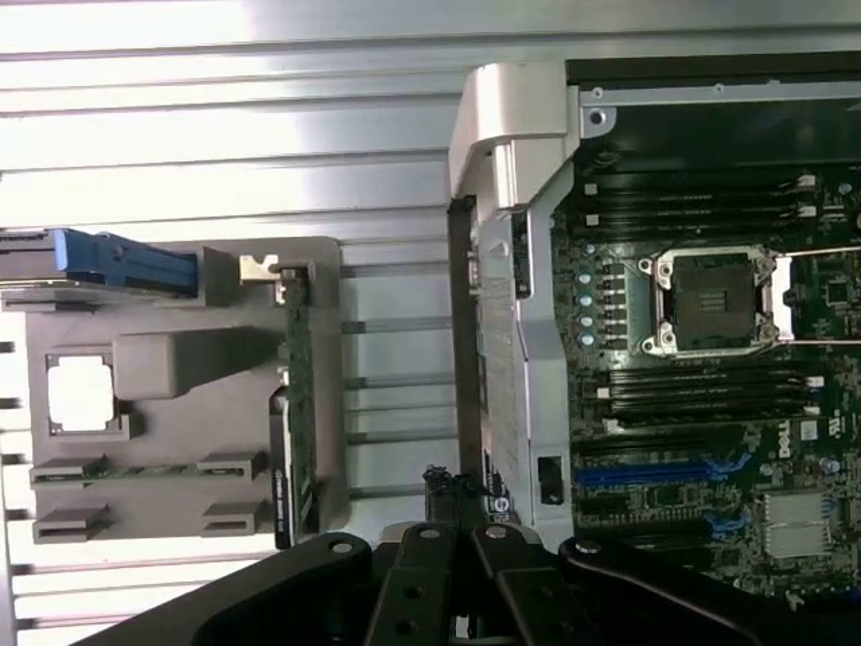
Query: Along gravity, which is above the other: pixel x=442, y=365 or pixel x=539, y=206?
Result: pixel x=539, y=206
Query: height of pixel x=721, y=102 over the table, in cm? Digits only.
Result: 16.7
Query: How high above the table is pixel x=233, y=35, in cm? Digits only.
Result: 0.0
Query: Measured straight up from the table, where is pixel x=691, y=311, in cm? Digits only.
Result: 1.9
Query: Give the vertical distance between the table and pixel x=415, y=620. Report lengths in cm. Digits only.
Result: 30.5
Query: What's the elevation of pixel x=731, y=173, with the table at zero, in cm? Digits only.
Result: 2.0
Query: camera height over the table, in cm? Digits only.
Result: 37.9
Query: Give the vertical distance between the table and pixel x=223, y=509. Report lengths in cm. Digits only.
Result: 2.0
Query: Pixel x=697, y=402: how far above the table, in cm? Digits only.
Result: 1.9
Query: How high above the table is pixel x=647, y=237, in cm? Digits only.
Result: 1.9
